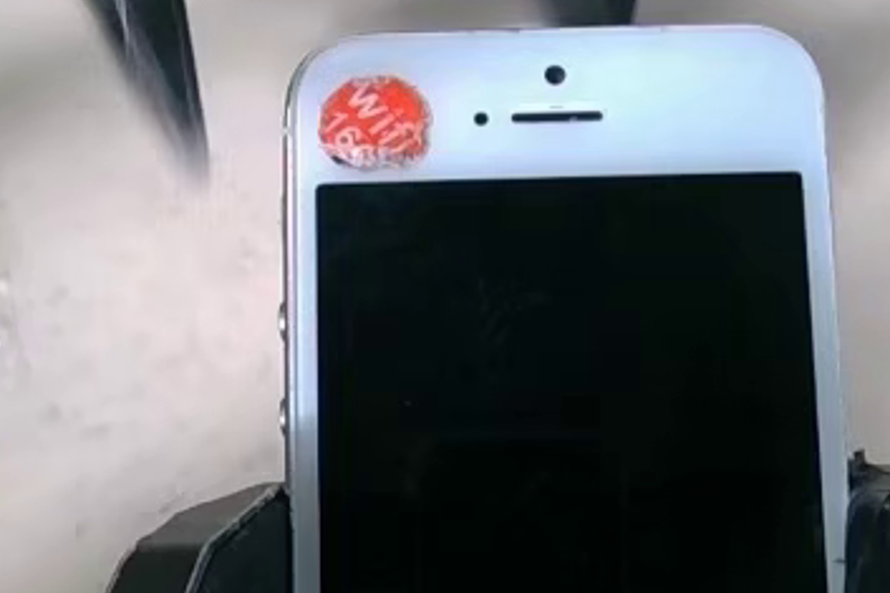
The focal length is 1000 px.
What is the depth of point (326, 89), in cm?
10.5
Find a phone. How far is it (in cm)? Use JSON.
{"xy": [558, 586], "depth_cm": 9.4}
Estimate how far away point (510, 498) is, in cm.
9.6
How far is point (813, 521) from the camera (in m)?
0.10
